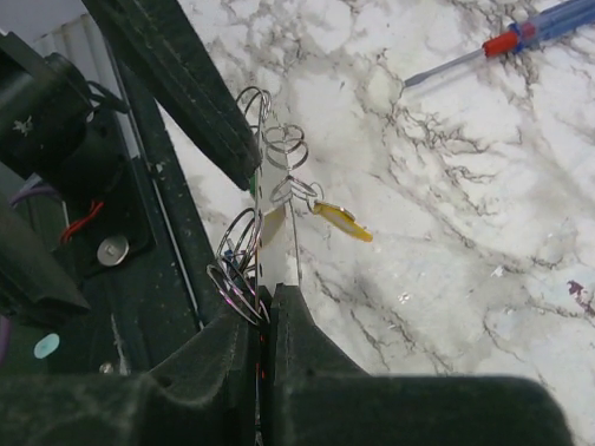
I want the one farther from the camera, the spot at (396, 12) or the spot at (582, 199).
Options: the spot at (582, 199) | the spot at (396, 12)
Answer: the spot at (396, 12)
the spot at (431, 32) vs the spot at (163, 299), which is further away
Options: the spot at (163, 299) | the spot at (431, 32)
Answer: the spot at (431, 32)
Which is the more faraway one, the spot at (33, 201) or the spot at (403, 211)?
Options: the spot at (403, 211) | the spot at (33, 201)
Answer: the spot at (33, 201)
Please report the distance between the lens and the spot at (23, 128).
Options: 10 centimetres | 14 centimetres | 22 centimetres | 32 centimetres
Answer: 32 centimetres
